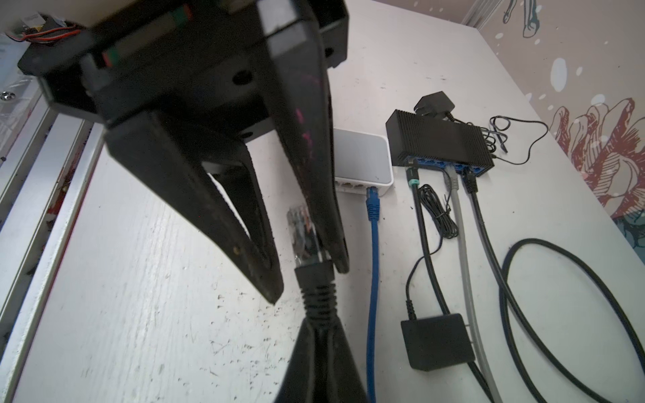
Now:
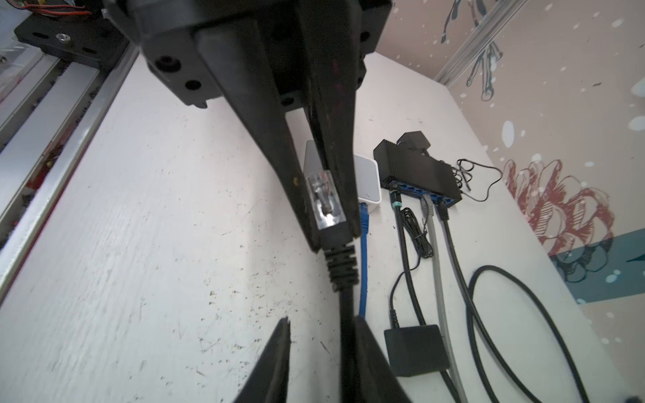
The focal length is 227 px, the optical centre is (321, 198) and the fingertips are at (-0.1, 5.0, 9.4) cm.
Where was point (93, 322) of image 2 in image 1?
[115, 332]
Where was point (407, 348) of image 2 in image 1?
[423, 341]
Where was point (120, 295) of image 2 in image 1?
[136, 305]
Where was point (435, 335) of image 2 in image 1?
[458, 325]
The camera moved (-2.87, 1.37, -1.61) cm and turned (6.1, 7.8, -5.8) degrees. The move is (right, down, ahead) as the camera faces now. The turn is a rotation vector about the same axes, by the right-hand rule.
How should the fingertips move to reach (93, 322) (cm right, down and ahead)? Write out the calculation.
Match in image 1: (115, 332)
Lens distortion: small
Corrected for the turn = (115, 332) rotated by (-6.1, -7.8, 5.8) degrees = (12, 364)
Parallax in x = 12 - 93 = -81 px
Pixels from centre = 12 - 321 = -309 px
Depth = (focal length × move right - pixels from centre × move ahead) / parallax = (227 × (-2.87) - (-309) × (-1.61)) / (-81) = (-651.49 - 497.49) / (-81) = -1148.98 / (-81) = 14.2 cm
Right of the camera ≈ -14.3 cm
Down from the camera ≈ 7.3 cm
Offset = (right, down, depth) - fingertips = (-14.3, 7.3, 14.2) - (-0.1, 5.0, 9.4) = (-14.2, 2.3, 4.8) cm
Between the fingers? no
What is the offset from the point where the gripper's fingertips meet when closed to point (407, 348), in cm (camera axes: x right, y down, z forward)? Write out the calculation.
Match in image 1: (423, 341)
Lens distortion: small
Corrected for the turn = (423, 341) rotated by (-6.1, -7.8, 5.8) degrees = (378, 378)
Parallax in y = 378 - 348 = 30 px
Pixels from centre = 378 - 198 = 180 px
Depth = (focal length × move down - pixels from centre × move ahead) / parallax = (227 × 1.37 - 180 × (-1.61)) / 30 = (310.99 - (-289.8)) / 30 = 600.79 / 30 = 20.0 cm
Right of the camera ≈ 7.6 cm
Down from the camera ≈ 12.4 cm
Offset = (right, down, depth) - fingertips = (7.6, 12.4, 20.0) - (-0.1, 5.0, 9.4) = (7.7, 7.4, 10.6) cm
Between the fingers? no
